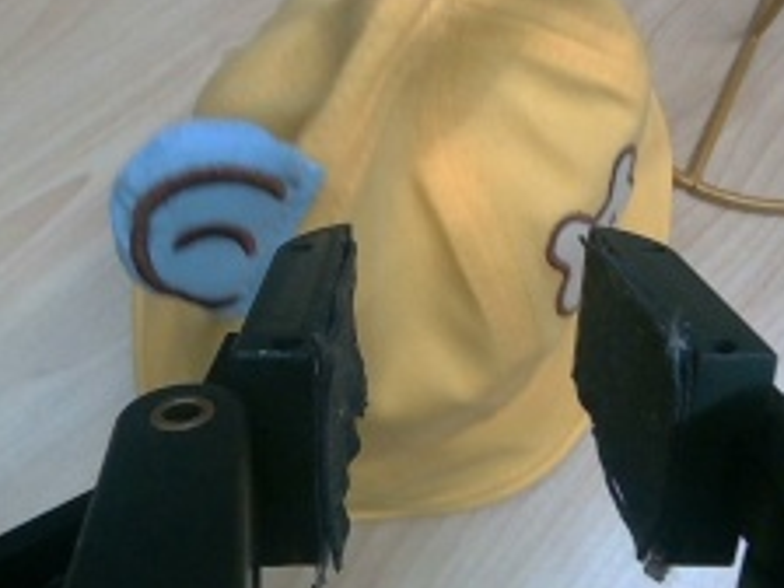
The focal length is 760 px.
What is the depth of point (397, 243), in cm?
18.1
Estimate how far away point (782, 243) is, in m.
0.289
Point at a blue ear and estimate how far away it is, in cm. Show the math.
Position in the image: (215, 190)
Opposite edges: (155, 288), (255, 128)
Span in the image = sqrt((255 - 155)**2 + (288 - 128)**2) = 189 px
Physical span ~ 3.9 cm
Depth = focal length * physical span / span in the image = 760 * 3.9 / 189 = 15.7 cm
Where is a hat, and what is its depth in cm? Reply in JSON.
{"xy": [439, 99], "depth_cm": 17.7}
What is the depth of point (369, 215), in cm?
17.0
